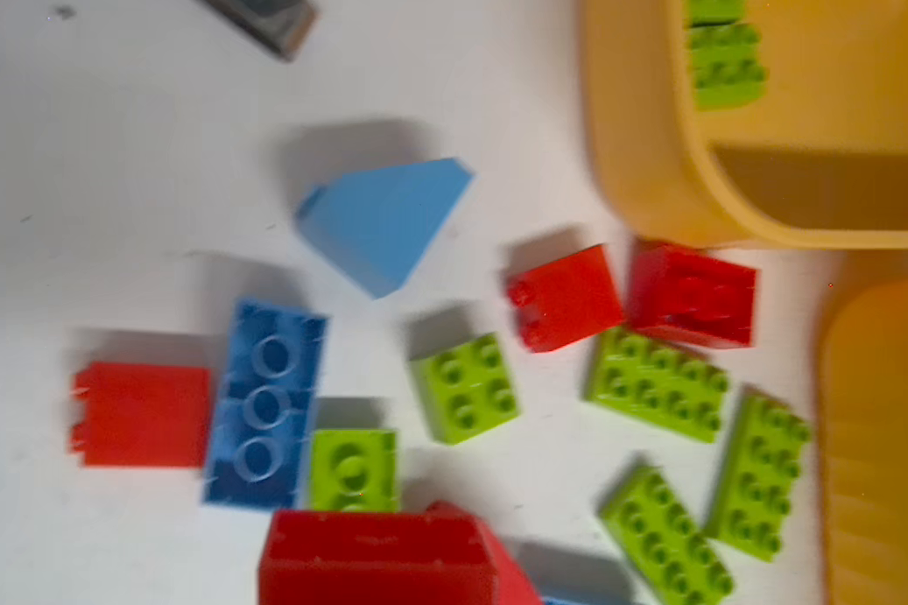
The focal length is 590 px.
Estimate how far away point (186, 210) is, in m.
0.213
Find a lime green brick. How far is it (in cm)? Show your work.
Pixel: (653, 530)
Endpoints: (638, 570), (696, 528)
Span in pixels = sqrt((696 - 638)^2 + (570 - 528)^2) = 72 px
Actual span: about 3.0 cm
Depth = focal length * actual span / span in pixels = 590 * 3.0 / 72 = 24.6 cm
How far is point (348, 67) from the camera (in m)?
0.230
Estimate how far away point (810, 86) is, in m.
0.287
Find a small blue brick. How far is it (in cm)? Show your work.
Pixel: (373, 220)
Endpoints: (349, 174), (430, 242)
Span in pixels = sqrt((430 - 349)^2 + (242 - 174)^2) = 106 px
Actual span: about 3.5 cm
Depth = focal length * actual span / span in pixels = 590 * 3.5 / 106 = 19.5 cm
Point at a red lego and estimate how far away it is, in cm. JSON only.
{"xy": [379, 588], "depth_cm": 7.9}
